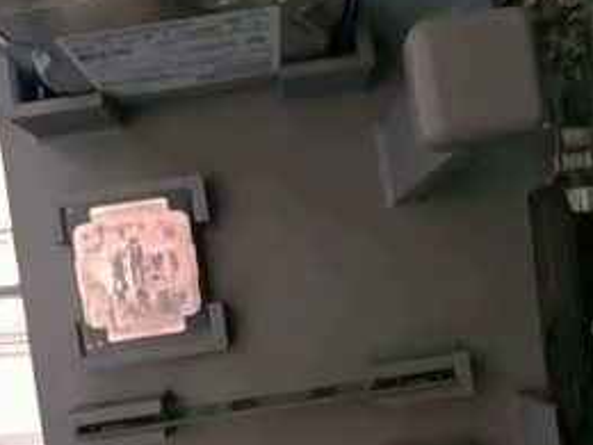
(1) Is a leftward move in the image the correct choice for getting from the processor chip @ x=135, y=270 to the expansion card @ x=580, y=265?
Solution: no
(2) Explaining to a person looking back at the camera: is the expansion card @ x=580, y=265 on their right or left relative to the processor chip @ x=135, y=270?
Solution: left
